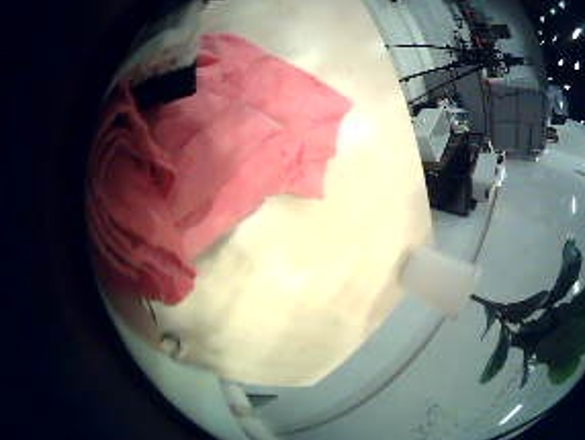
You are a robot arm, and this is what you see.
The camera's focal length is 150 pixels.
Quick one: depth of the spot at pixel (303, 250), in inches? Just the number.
9.4

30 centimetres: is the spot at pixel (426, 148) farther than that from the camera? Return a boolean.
true

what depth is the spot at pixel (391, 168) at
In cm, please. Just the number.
24.1

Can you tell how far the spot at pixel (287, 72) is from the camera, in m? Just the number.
0.129

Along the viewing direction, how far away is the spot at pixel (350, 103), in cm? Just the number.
16.3

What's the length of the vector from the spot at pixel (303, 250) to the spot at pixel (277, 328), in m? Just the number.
0.175

